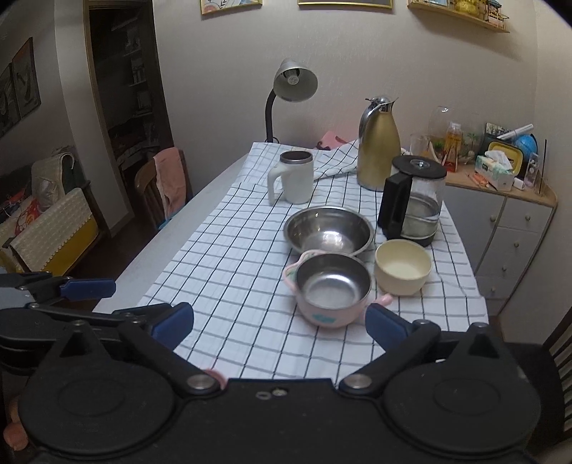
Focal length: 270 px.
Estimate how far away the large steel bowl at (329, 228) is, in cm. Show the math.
True span ~ 19.3 cm
Edge pixels: (283, 227), (374, 234)
Span in pixels = sqrt((374 - 283)**2 + (234 - 227)**2) = 91 px
Distance from the camera = focal length * true span / span in pixels = 270 * 19.3 / 91 = 57.3 cm
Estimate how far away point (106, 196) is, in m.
1.923
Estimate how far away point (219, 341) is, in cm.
41.3
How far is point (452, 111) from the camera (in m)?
0.807
